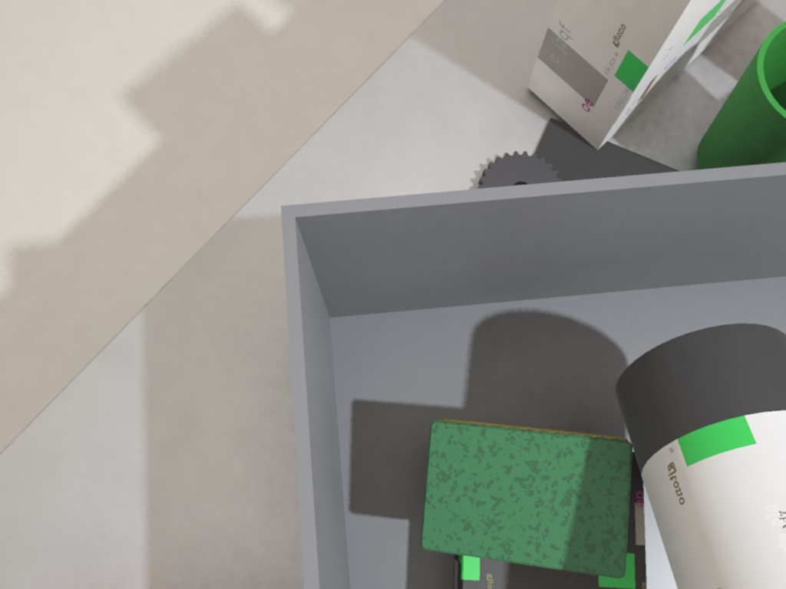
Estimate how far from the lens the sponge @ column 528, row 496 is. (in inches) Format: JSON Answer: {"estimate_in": 13.1}
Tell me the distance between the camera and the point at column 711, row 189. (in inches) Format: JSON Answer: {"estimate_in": 11.2}
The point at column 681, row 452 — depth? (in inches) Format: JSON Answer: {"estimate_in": 11.3}
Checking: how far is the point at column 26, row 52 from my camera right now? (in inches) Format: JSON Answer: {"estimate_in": 50.2}
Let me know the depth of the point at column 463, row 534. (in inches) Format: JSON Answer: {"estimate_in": 13.3}
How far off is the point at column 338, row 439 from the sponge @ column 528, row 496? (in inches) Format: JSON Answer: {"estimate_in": 4.8}
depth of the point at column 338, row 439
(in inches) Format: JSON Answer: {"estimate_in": 16.3}
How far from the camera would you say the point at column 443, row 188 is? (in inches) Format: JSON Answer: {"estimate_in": 18.0}
